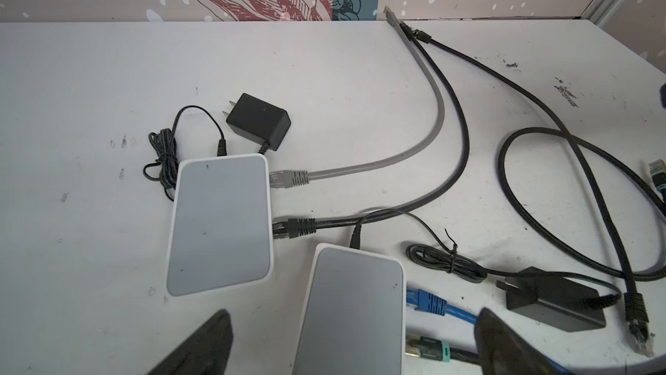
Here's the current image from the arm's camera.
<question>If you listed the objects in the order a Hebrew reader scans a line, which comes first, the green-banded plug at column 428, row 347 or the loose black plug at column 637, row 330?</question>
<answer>the loose black plug</answer>
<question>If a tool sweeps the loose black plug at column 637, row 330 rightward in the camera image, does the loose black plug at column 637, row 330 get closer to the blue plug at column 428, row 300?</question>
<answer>no</answer>
